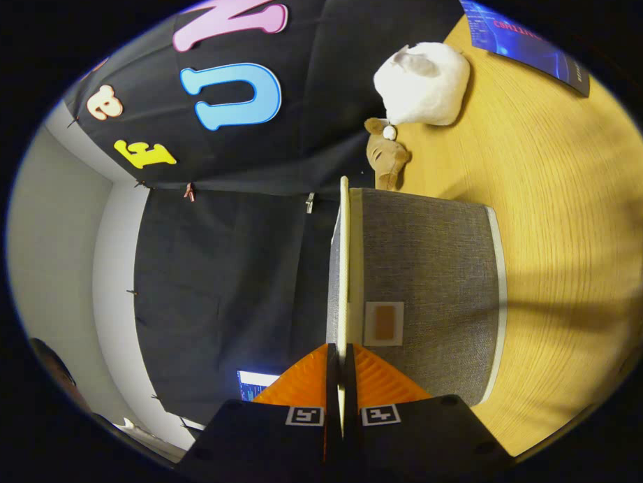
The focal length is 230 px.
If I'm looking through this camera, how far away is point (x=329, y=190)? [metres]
1.132 metres.
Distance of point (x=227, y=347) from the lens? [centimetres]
101.6 centimetres.
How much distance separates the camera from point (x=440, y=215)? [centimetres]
19.4 centimetres.
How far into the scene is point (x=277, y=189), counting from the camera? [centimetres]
117.7 centimetres.
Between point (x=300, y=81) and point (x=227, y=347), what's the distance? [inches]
52.4 inches.
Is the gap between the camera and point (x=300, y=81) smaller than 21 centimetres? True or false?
False.
